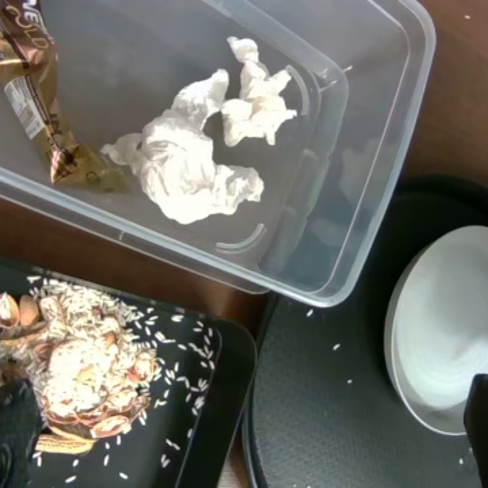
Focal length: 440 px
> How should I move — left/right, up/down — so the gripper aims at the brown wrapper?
0.123 meters to the left and 0.057 meters up should do it.
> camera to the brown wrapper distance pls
Looks like 0.233 meters.
